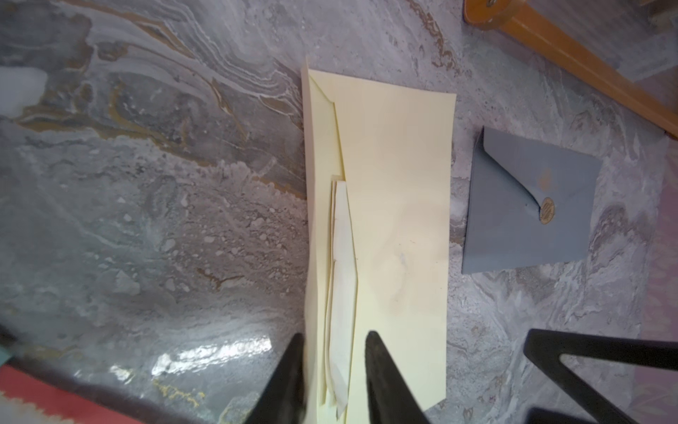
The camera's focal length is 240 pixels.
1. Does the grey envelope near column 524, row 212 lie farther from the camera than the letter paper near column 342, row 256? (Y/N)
Y
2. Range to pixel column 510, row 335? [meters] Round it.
Looks like 0.23 m.
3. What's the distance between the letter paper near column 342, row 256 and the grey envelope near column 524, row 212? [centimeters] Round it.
Somewhere around 19 cm.
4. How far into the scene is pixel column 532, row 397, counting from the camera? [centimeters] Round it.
It's 26 cm away.
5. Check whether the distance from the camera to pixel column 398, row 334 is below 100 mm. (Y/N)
N
